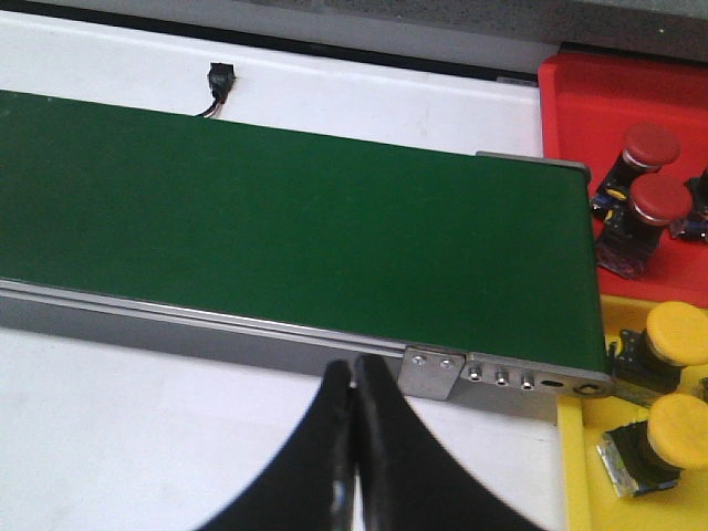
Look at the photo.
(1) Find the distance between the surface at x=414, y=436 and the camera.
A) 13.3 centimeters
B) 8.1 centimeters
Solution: B
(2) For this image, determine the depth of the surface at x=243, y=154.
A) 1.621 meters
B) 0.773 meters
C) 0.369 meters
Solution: C
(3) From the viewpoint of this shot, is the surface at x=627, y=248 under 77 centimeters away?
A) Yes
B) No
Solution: A
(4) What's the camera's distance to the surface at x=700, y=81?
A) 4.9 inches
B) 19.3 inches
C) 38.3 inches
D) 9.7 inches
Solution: B
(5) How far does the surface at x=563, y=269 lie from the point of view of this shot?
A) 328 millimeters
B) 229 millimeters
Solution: A
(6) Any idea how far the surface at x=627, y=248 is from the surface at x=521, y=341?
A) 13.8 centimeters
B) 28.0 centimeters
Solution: A
